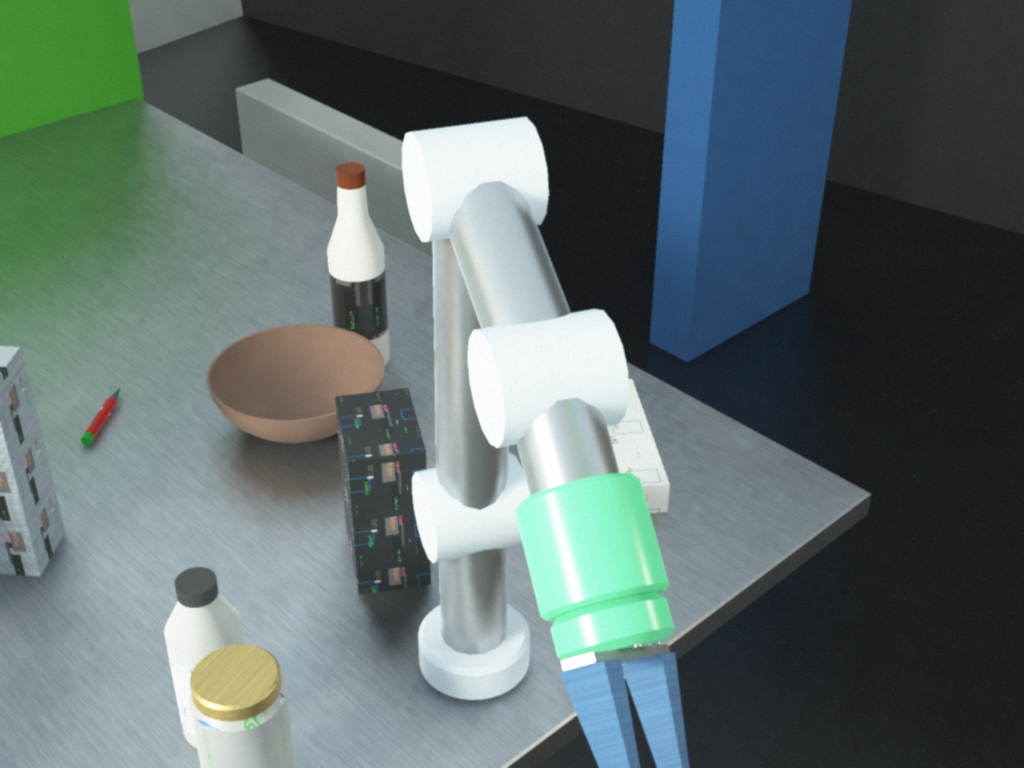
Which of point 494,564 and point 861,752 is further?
point 861,752

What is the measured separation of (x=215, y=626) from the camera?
973 millimetres

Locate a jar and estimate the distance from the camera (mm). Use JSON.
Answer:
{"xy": [241, 710], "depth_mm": 891}

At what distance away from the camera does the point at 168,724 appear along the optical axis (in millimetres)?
1052

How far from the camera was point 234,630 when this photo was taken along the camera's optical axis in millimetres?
986

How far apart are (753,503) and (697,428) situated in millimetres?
129

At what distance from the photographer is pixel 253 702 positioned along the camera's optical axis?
0.894 meters

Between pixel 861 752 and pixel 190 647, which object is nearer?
pixel 190 647

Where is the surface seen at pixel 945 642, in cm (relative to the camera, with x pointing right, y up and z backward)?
(69.0, -41.2, -212.2)

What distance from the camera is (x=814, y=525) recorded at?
4.124ft

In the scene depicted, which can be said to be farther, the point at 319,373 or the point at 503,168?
the point at 319,373

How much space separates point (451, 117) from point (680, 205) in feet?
4.612

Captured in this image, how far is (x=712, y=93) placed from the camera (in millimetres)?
2458

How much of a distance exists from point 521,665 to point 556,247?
2.209 meters

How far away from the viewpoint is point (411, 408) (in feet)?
3.785

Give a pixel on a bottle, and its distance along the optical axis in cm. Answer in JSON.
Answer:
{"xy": [357, 263], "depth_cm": 139.4}

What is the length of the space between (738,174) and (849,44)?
2.985ft

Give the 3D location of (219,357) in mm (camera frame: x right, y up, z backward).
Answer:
(-305, 28, -1388)

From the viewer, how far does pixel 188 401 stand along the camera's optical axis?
1.422 m
